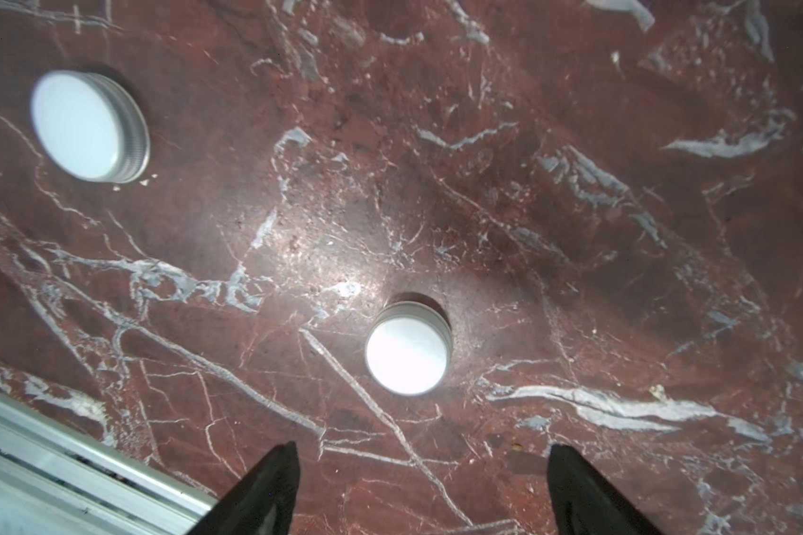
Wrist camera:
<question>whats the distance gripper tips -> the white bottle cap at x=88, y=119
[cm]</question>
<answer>17.7</answer>
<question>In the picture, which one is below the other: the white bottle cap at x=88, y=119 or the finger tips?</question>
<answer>the finger tips</answer>
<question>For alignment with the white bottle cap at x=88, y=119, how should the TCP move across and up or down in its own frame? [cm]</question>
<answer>left: 13.5 and up: 8.4</answer>
